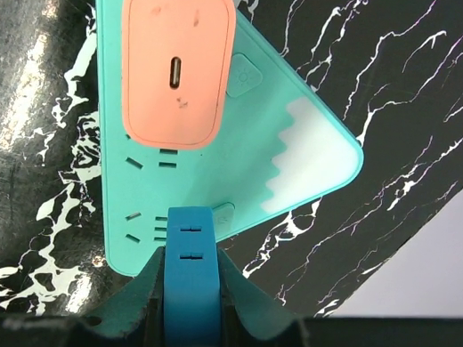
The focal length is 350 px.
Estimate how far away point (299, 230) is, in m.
0.25
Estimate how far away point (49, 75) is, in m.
0.15
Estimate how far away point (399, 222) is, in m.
0.27
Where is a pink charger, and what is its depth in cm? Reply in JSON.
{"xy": [178, 34], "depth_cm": 8.4}
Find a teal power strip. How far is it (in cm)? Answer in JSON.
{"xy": [281, 152], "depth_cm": 14.7}
